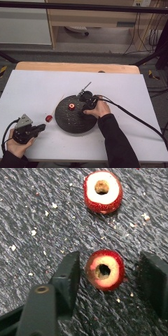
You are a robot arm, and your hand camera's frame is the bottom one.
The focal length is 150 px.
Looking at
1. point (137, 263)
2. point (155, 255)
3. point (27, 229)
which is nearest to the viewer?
point (155, 255)

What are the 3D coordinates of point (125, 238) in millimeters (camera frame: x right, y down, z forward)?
(33, -11, 119)

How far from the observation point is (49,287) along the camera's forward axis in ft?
0.231

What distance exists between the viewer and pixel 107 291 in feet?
0.384

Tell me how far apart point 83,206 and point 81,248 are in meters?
0.035

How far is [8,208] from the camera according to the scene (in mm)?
136

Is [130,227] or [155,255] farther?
[130,227]

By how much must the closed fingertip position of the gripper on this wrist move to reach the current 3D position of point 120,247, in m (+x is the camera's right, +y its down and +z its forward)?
(0.011, -0.010, 0.008)

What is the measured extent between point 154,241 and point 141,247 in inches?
0.43

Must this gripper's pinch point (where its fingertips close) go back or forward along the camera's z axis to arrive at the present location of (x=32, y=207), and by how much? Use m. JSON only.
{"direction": "forward", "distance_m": 0.024}

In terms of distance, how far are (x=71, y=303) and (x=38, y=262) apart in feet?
0.215

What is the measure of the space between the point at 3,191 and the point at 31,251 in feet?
0.187

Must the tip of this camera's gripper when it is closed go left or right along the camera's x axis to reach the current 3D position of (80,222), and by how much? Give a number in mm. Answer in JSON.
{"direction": "left", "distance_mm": 20}

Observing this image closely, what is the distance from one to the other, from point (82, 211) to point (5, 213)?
0.219 feet

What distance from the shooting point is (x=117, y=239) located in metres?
0.120

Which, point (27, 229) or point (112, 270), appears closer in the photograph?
point (112, 270)

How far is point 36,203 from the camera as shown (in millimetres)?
135

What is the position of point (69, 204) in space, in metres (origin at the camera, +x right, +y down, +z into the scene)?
(-0.012, -0.040, 0.130)

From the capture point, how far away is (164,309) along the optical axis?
0.070 metres

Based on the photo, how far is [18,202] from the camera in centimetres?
13.6

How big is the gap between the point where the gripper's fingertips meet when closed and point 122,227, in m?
0.031

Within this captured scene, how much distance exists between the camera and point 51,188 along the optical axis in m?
0.133

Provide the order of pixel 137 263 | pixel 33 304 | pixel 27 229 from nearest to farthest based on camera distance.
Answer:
1. pixel 33 304
2. pixel 137 263
3. pixel 27 229

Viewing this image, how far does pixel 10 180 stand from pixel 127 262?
0.120m

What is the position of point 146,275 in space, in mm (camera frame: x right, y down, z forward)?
(36, 14, 85)

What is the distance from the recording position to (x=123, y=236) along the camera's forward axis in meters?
0.119

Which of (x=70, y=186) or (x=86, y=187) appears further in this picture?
(x=70, y=186)
